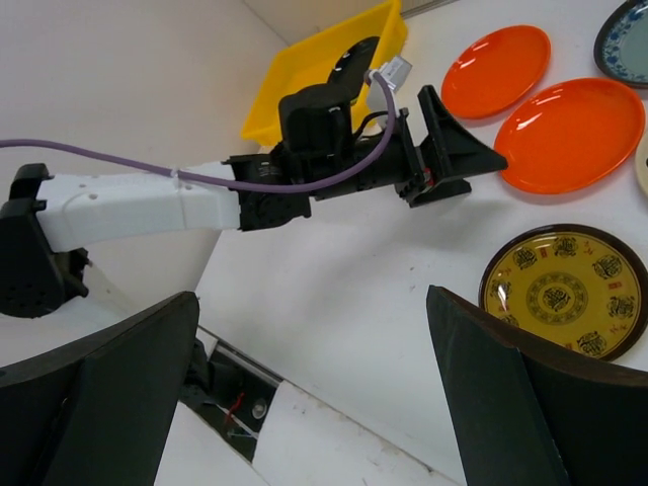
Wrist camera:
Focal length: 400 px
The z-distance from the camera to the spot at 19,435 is 6.3cm.
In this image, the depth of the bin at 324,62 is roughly 91.2cm.
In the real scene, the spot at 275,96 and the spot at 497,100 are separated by 58.2cm, point to point.
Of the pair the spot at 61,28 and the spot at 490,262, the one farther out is the spot at 61,28.
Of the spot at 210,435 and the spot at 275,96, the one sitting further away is the spot at 275,96.
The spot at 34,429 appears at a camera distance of 6.7cm.
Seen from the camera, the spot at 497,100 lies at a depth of 53.8cm.
